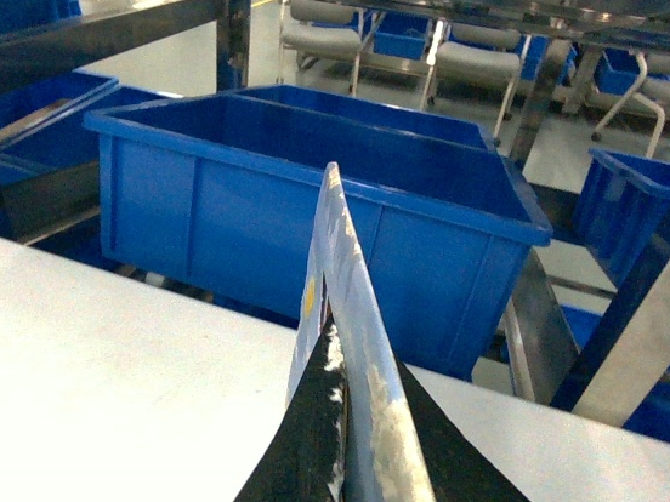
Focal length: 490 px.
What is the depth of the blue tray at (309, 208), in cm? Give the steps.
Actual size: about 44.1 cm
Endpoints: (101, 135), (515, 280)
Apparent size = sqrt((515 - 101)^2 + (280 - 135)^2) = 439 px
Distance = focal length * actual size / apparent size = 490 * 44.1 / 439 = 49.2 cm
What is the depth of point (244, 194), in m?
0.489
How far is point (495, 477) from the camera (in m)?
0.061
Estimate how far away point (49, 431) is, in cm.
34.0
